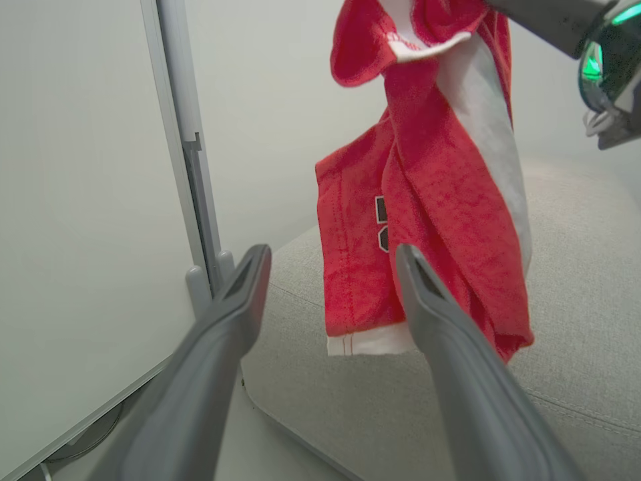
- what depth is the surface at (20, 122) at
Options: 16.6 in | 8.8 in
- 16.6 in
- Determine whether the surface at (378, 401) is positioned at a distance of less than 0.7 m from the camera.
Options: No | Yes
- Yes
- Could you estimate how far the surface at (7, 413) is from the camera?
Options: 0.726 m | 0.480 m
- 0.480 m
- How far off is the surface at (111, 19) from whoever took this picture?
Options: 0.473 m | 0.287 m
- 0.473 m
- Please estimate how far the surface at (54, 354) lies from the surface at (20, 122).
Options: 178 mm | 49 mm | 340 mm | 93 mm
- 340 mm
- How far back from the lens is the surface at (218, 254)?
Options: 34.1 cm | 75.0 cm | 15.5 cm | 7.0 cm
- 75.0 cm
